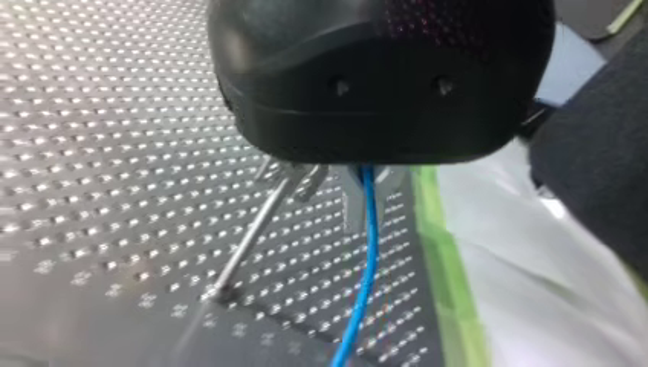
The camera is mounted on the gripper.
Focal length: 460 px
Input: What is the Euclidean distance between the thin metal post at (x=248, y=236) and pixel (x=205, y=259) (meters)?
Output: ~0.065 m.
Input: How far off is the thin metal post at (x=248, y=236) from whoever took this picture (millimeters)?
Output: ~280 mm.
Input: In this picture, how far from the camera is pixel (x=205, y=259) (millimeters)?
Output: ~328 mm.
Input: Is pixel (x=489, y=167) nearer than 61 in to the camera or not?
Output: Yes.
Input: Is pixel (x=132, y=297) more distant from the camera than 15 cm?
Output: Yes.
